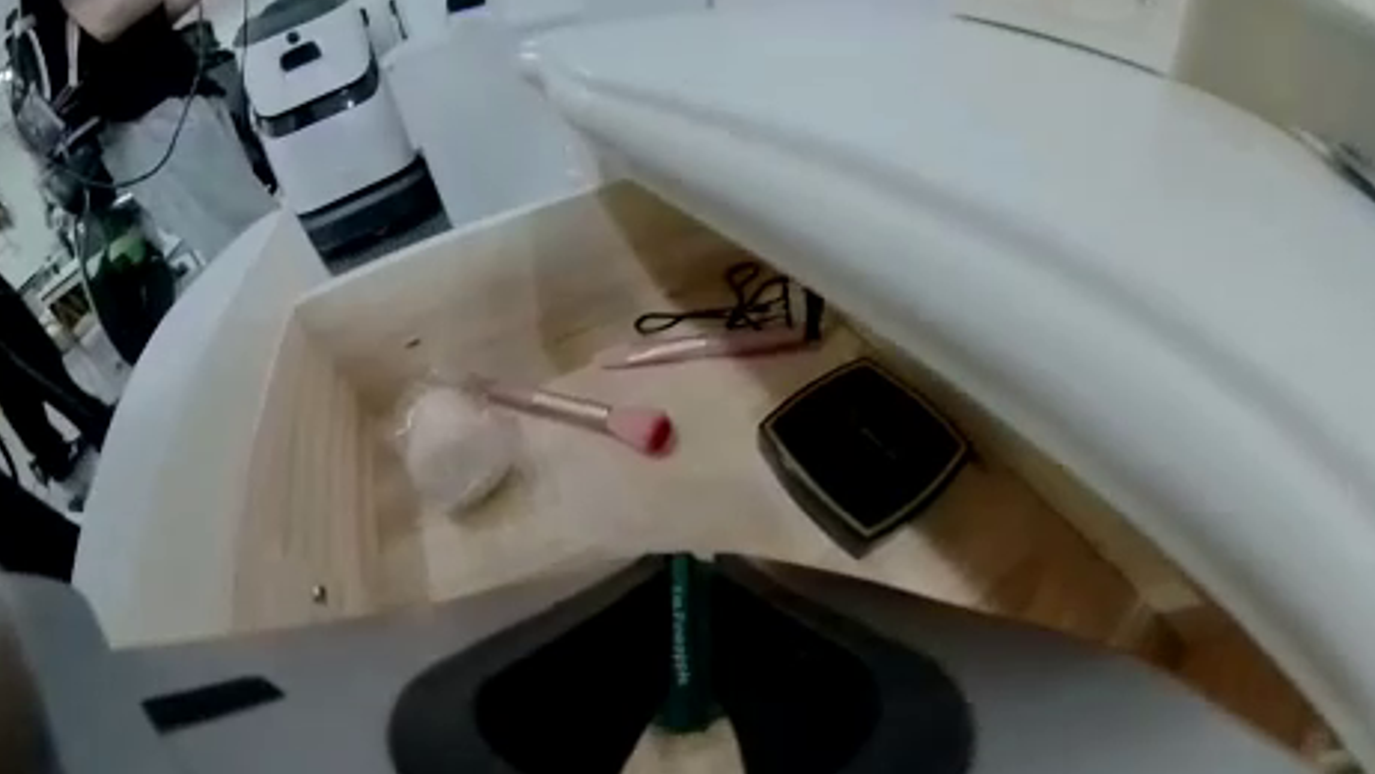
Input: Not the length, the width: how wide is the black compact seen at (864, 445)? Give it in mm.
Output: 65 mm
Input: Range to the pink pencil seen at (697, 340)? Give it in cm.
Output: 22.0 cm
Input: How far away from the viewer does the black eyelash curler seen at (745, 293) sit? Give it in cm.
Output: 23.9 cm
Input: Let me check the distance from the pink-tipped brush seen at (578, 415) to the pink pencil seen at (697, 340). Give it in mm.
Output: 67 mm
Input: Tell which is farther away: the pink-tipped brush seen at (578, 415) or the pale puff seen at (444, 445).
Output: The pink-tipped brush
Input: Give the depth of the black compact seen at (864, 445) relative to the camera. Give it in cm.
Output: 16.3 cm
